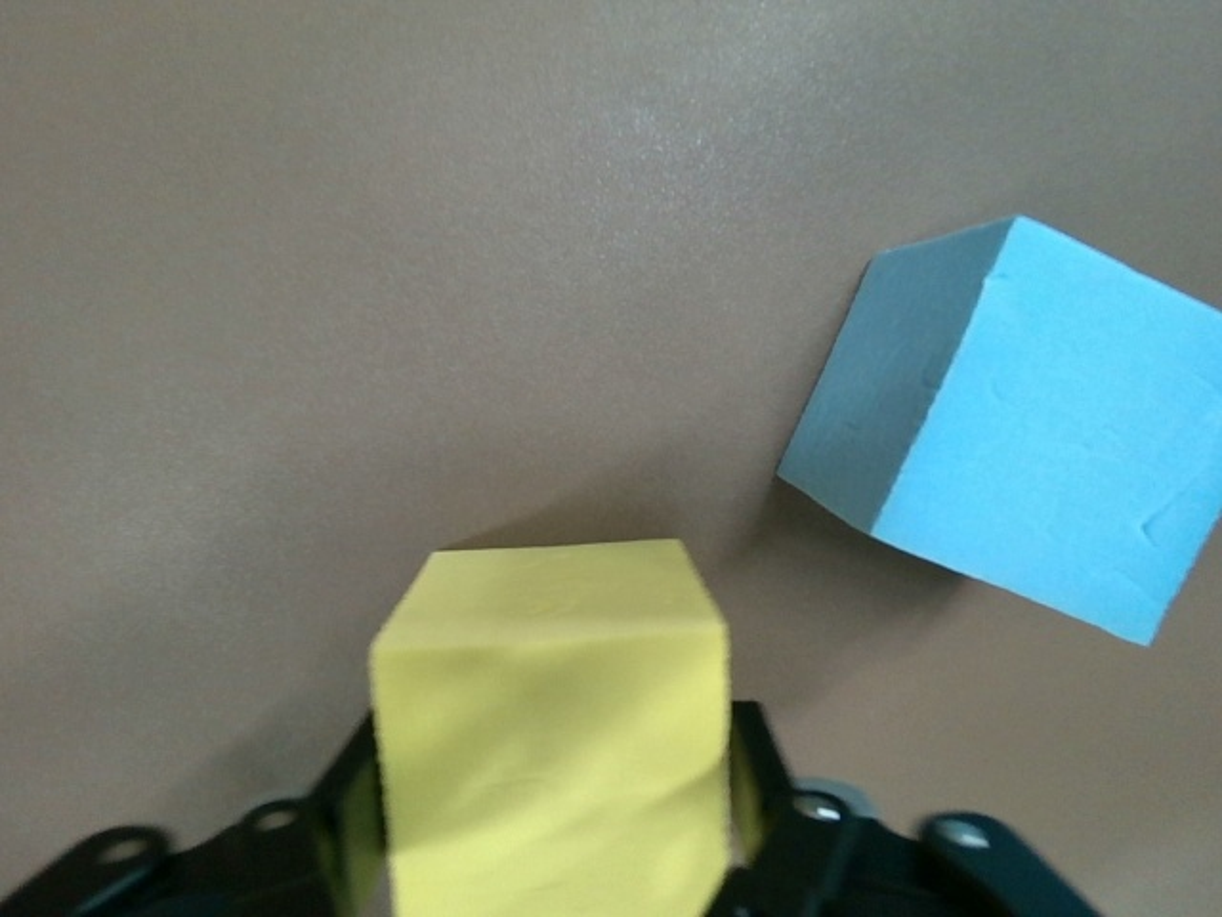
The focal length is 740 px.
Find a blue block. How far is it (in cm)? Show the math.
Location: (1032, 497)
Edge pixels: (962, 574), (1105, 255)
Size in the image = sqrt((1105 - 962)^2 + (574 - 255)^2) = 350 px
Actual size: about 6.0 cm
Depth = focal length * actual size / size in the image = 740 * 6.0 / 350 = 12.7 cm
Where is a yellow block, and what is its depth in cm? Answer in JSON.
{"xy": [554, 738], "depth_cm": 12.7}
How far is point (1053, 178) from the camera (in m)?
0.178
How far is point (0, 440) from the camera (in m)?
0.173
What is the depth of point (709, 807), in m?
0.131
